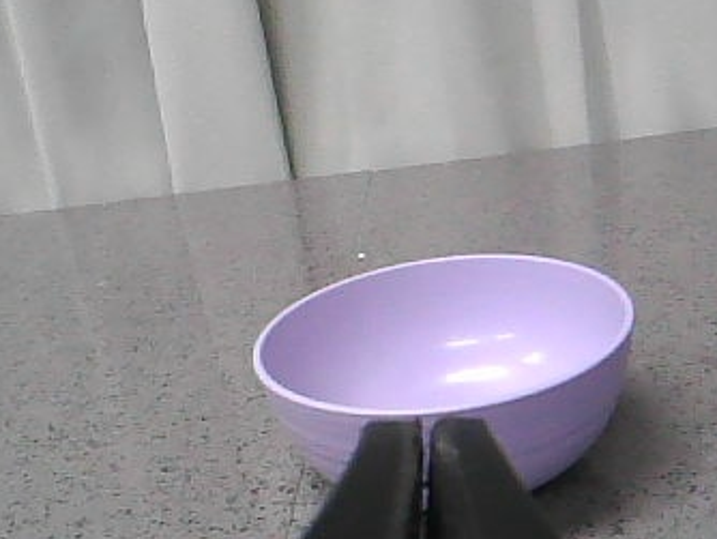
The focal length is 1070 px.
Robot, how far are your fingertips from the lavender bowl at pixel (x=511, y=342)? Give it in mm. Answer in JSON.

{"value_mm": 301}

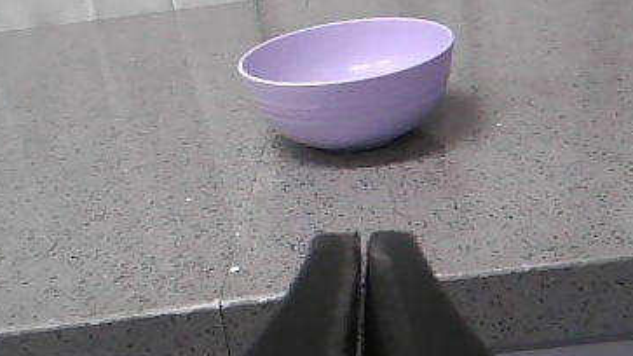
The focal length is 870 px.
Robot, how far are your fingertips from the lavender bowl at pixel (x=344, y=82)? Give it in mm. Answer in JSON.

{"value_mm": 351}

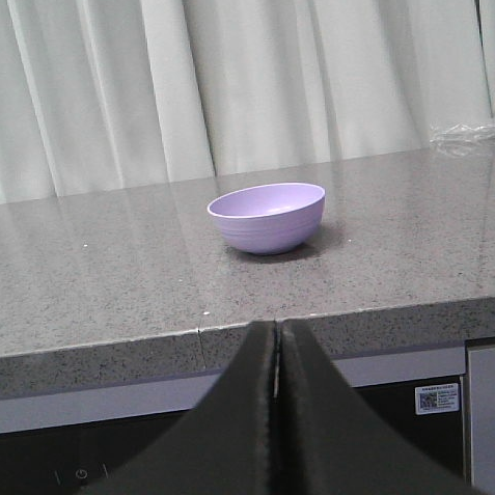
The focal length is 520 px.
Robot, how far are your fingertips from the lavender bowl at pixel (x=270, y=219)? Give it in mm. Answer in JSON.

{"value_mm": 400}

